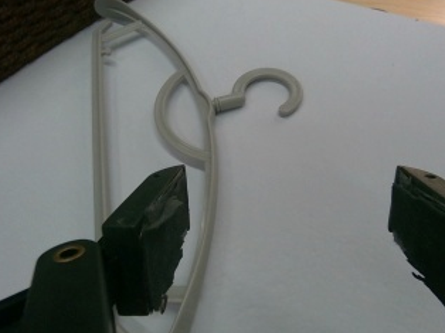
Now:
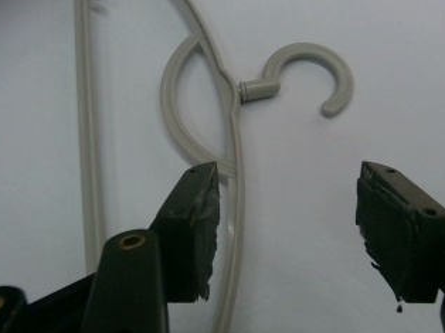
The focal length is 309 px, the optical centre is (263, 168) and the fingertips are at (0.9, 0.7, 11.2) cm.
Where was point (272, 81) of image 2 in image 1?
[239, 95]
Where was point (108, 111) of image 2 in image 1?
[115, 129]
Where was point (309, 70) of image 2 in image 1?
[268, 87]
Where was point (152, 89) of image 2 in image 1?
[148, 112]
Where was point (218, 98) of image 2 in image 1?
[199, 112]
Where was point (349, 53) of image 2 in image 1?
[297, 71]
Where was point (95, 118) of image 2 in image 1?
[105, 135]
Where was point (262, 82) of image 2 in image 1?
[231, 96]
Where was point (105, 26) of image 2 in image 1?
[115, 74]
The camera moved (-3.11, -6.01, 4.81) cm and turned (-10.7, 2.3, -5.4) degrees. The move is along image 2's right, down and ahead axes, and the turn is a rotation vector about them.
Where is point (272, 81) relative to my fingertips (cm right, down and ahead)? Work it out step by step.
Match in image 1: (239, 95)
Lens distortion: small
With the camera's turn undone = (239, 95) rotated by (10.7, -2.3, 5.4) degrees = (235, 27)
Disparity in y = 27 - 81 = -54 px
Pixels from centre = 27 - 168 = -141 px
Depth = (focal length · move down - pixels from centre · move ahead) / disparity = (309 · (-6.01) - (-141) · 4.81) / (-54) = (-1857.09 - (-678.21)) / (-54) = -1178.88 / (-54) = 21.8 cm
Right of the camera = (x - centre x) · depth / focal length = (272 - 263) · 21.8 / 309 = 0.6 cm
Down from the camera = (y - centre y) · depth / focal length = (81 - 168) · 21.8 / 309 = -6.1 cm
From the fingertips = (right, down, depth) - fingertips = (0.6, -6.1, 21.8) - (0.9, 0.7, 11.2) = (-0.3, -6.8, 10.6) cm
Would closing now pinch that exact spot? no
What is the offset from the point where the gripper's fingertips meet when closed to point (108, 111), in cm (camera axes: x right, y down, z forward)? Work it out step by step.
Match in image 1: (115, 129)
Lens distortion: small
With the camera's turn undone = (115, 129) rotated by (10.7, -2.3, 5.4) degrees = (99, 51)
Disparity in y = 51 - 111 = -60 px
Pixels from centre = 51 - 168 = -117 px
Depth = (focal length · move down - pixels from centre · move ahead) / disparity = (309 · (-6.01) - (-117) · 4.81) / (-60) = (-1857.09 - (-562.77)) / (-60) = -1294.32 / (-60) = 21.6 cm
Right of the camera = (x - centre x) · depth / focal length = (108 - 263) · 21.6 / 309 = -10.8 cm
Down from the camera = (y - centre y) · depth / focal length = (111 - 168) · 21.6 / 309 = -4.0 cm
From the fingertips = (right, down, depth) - fingertips = (-10.8, -4.0, 21.6) - (0.9, 0.7, 11.2) = (-11.7, -4.7, 10.4) cm
Would closing now pinch that exact spot? no
